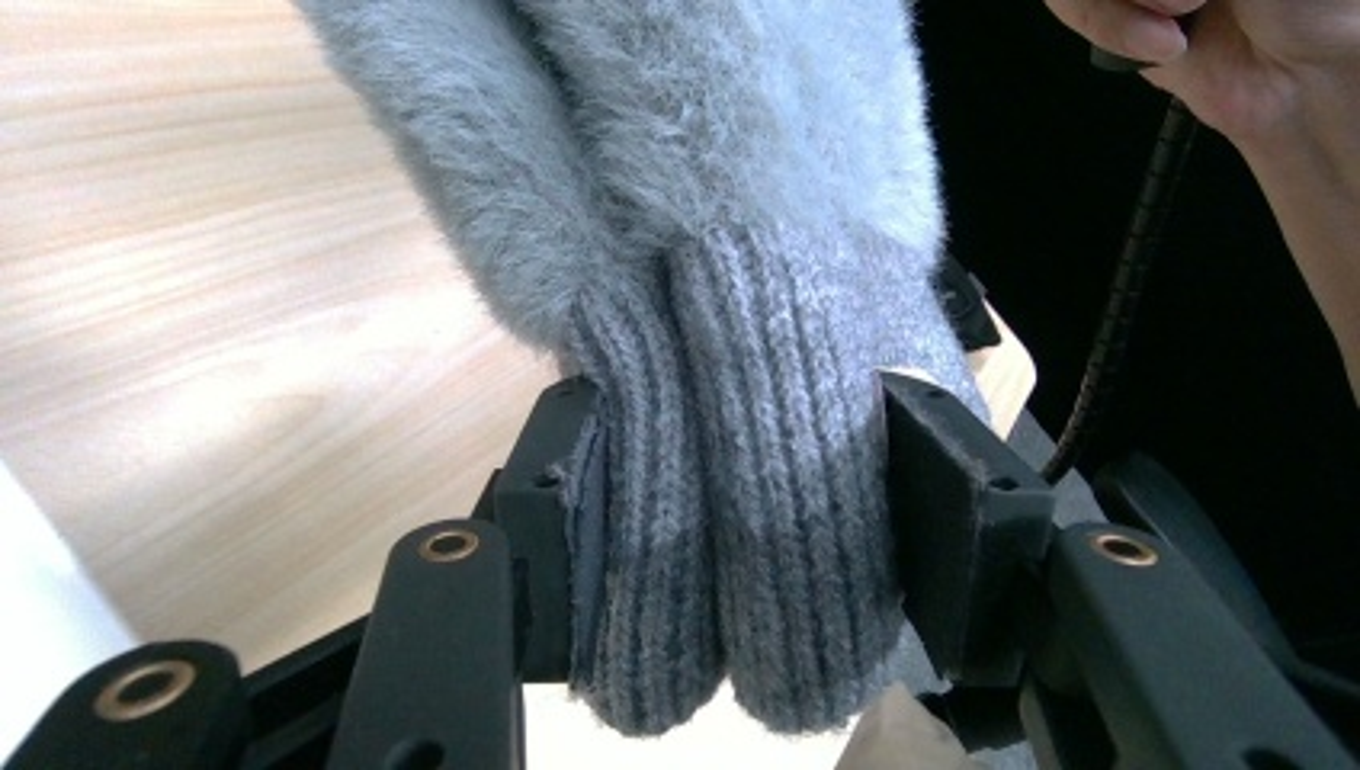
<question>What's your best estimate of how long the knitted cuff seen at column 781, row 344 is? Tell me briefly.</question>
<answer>I'd put the knitted cuff seen at column 781, row 344 at 64 mm.</answer>
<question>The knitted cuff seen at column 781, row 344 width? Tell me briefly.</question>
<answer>22 mm, roughly.</answer>
